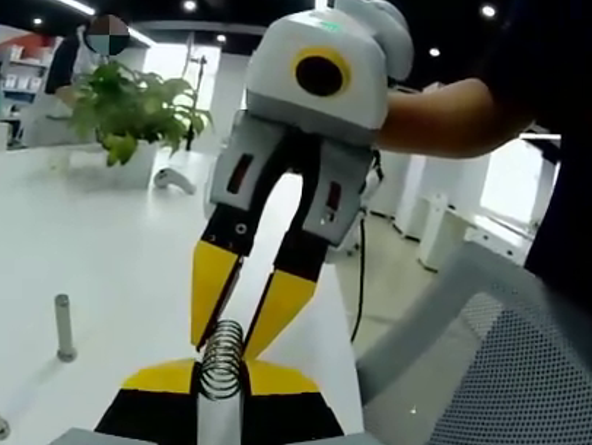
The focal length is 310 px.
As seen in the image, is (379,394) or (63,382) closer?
(63,382)

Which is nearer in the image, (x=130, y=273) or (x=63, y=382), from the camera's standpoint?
(x=63, y=382)

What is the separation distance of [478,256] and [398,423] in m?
0.171

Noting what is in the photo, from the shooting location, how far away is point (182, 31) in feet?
14.597

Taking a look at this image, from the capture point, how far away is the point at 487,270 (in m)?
0.242

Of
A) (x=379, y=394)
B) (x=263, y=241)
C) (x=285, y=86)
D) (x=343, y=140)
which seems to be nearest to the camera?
(x=285, y=86)

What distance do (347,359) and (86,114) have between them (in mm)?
777

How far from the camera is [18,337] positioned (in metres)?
0.163

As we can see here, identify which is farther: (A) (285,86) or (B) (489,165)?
(B) (489,165)

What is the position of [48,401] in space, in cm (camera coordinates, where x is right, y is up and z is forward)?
(-15.6, -12.5, 13.0)

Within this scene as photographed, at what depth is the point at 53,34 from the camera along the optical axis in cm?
325.7

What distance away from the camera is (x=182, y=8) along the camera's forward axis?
374.4 centimetres

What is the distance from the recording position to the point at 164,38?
457.4 centimetres

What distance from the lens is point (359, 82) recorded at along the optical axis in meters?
0.135

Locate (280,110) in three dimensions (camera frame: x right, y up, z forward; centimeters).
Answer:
(-0.7, 6.0, 15.9)

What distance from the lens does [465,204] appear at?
13.692 feet

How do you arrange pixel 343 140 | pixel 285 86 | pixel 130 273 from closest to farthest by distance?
pixel 285 86, pixel 343 140, pixel 130 273

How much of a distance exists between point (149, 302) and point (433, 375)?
0.296 m

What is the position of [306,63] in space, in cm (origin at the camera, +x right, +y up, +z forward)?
(0.8, 7.3, 13.0)

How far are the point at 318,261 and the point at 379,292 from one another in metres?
2.683

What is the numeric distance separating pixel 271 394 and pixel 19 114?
188.31 inches

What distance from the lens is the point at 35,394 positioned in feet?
0.422

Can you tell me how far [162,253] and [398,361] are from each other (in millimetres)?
339
